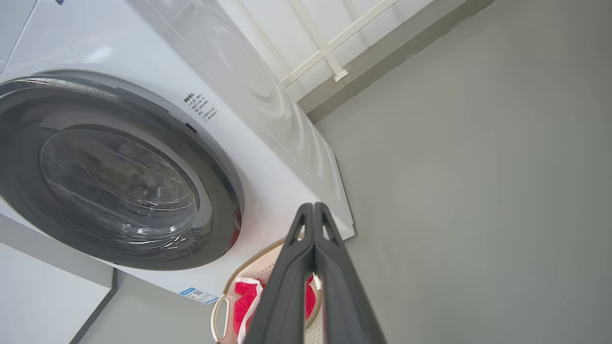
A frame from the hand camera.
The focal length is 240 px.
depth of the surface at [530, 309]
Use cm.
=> 36.6
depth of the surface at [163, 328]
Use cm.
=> 100.3
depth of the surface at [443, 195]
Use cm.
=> 58.6
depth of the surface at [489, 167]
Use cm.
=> 55.4
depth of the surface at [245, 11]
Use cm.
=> 115.2
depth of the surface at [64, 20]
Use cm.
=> 30.2
